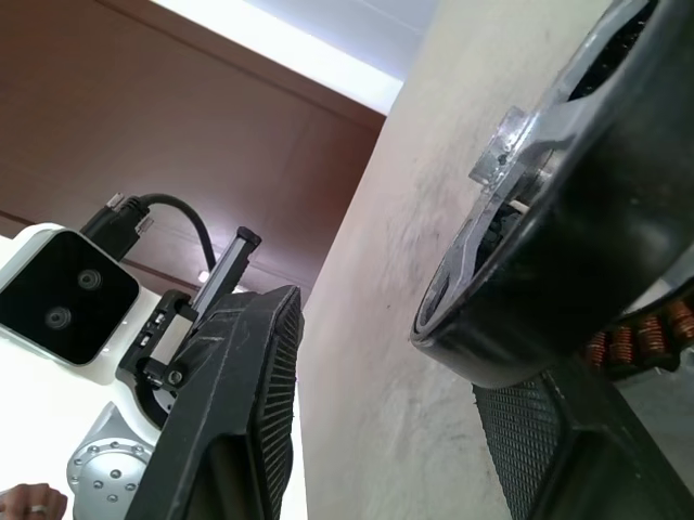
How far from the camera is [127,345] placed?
16.9cm

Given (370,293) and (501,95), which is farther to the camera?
(370,293)

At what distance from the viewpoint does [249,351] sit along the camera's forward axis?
0.069 m

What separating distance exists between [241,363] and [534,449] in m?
0.048

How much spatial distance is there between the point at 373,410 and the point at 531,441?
244mm

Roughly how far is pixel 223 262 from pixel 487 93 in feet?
0.832

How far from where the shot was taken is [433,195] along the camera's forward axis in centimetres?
35.8

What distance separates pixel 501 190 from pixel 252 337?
1.99 inches

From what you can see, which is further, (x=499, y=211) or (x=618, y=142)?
(x=499, y=211)

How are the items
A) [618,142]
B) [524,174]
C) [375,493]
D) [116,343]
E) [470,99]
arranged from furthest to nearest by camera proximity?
[470,99] → [375,493] → [116,343] → [524,174] → [618,142]

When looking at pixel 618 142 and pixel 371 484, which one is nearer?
pixel 618 142

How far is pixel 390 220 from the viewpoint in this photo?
456 millimetres

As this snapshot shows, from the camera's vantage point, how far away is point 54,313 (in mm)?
151

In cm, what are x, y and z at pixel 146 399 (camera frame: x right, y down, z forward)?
(-7.4, 5.4, 16.4)

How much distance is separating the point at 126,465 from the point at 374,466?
0.466ft

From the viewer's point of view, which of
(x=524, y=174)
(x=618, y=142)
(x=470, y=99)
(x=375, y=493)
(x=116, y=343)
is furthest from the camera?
(x=470, y=99)

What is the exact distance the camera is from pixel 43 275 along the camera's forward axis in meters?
0.151

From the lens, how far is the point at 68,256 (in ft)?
0.526

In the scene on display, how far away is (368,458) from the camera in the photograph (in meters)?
0.279

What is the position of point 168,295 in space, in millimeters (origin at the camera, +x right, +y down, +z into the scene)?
(-70, 15, 176)

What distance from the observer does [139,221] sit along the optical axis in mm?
189

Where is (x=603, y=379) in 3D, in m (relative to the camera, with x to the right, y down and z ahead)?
(0.043, 0.020, 0.069)
